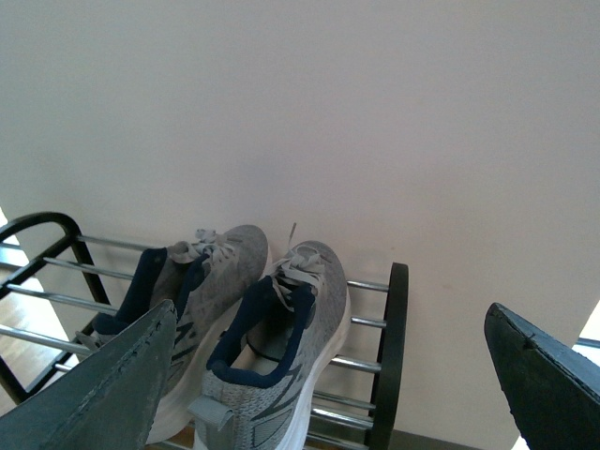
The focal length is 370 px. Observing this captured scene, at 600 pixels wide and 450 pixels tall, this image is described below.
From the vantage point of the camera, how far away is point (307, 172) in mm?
466

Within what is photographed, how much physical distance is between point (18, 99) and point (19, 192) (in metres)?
0.163

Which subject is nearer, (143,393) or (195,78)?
(143,393)

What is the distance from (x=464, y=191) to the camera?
1.421ft

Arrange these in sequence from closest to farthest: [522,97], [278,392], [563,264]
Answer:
[278,392] < [522,97] < [563,264]

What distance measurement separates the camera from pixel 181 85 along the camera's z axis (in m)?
0.446

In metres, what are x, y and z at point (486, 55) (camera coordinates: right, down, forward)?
(0.181, -0.169, 0.360)

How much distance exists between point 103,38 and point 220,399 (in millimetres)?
434

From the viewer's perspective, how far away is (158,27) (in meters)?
0.417

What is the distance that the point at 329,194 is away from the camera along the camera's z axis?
47.4 centimetres

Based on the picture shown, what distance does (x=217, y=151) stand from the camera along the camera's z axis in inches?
18.92

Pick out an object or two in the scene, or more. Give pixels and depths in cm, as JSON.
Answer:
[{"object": "shoes", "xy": [202, 280], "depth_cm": 32.3}]

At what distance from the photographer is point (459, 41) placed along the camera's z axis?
35.9cm

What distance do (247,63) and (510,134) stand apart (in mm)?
294

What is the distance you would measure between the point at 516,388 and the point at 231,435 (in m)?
0.185

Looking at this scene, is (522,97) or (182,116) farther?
(182,116)

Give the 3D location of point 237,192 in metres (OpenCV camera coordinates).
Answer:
(-0.084, -0.049, 0.505)

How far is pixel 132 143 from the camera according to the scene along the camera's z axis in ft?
1.653
